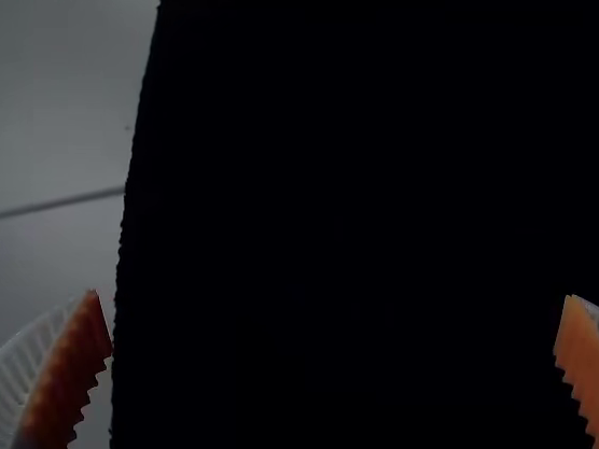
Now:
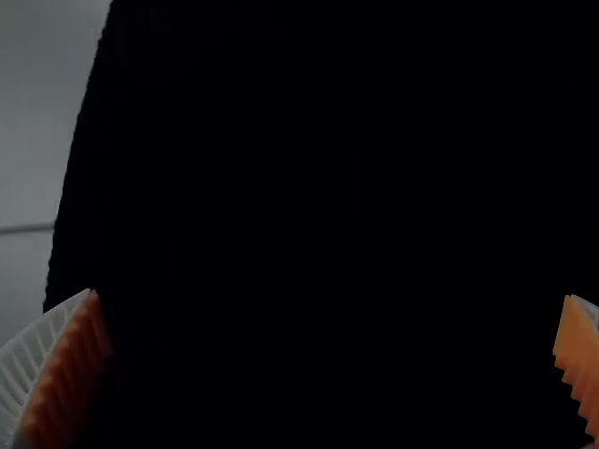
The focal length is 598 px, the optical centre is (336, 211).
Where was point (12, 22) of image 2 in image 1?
out of view
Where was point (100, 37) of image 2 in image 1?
[159, 4]
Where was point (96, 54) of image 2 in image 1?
[157, 16]
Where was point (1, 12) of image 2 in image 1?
out of view
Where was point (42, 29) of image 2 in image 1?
[95, 0]
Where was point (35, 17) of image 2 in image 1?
out of view
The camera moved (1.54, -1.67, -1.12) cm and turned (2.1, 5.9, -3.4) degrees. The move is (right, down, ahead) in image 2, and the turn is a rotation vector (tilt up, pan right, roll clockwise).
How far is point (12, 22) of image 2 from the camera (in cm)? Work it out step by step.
Match in image 1: out of view, so can't triangulate
Depth ≈ 40.6 cm
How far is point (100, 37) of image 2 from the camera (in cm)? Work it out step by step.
Match in image 1: (159, 4)
Lens distortion: too large to triangulate
Depth ≈ 36.4 cm
